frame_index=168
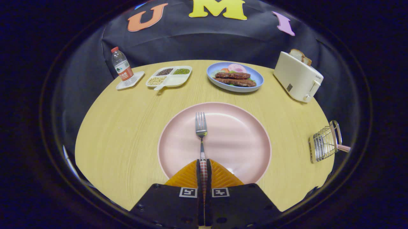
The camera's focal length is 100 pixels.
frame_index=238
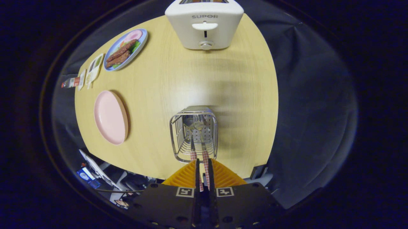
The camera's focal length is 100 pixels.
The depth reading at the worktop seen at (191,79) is 24.1 cm.
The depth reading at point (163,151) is 29.6 cm.
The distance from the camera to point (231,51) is 22.0 cm.
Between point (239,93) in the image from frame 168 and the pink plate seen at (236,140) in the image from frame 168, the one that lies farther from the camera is point (239,93) in the image from frame 168.
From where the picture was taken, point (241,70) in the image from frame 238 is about 23.7 cm away.
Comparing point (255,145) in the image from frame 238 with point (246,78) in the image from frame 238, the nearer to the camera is point (246,78) in the image from frame 238.
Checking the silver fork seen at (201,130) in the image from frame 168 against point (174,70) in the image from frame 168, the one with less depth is the silver fork seen at (201,130) in the image from frame 168.
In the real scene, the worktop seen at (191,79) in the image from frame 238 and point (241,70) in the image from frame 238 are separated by 13.5 cm, point to point.
